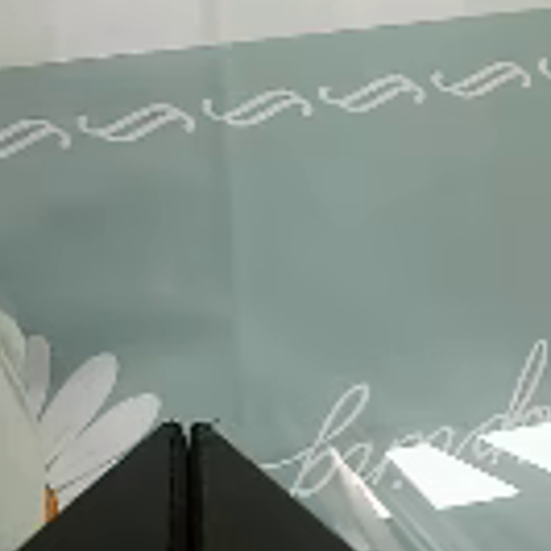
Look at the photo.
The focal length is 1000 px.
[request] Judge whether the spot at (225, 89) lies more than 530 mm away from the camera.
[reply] no
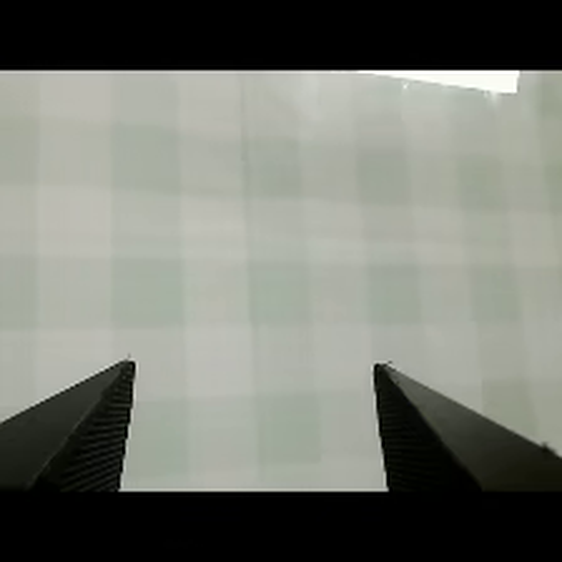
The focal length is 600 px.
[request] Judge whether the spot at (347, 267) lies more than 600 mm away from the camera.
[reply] no
